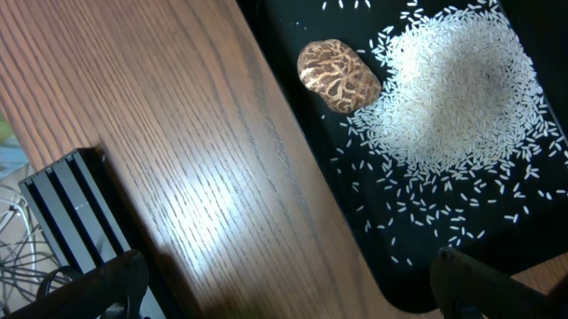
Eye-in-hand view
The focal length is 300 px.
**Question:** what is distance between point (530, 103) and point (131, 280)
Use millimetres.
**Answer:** 277 mm

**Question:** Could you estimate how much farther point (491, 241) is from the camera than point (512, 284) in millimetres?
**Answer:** 164 mm

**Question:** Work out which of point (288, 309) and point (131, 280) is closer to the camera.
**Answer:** point (131, 280)

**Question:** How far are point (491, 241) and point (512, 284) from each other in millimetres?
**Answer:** 201 mm

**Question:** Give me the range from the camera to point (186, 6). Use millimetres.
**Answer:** 247 mm

